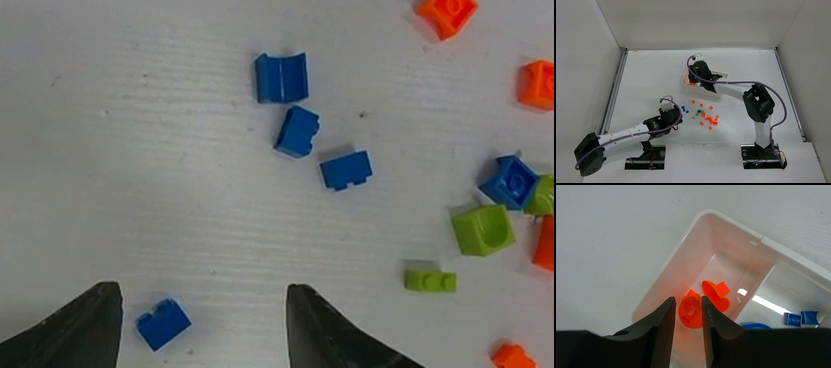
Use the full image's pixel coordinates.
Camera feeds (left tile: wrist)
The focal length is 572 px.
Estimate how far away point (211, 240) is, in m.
0.199
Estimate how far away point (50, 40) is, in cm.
18.5
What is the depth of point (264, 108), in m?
0.203
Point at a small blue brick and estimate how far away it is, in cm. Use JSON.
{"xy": [160, 323], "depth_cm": 18.8}
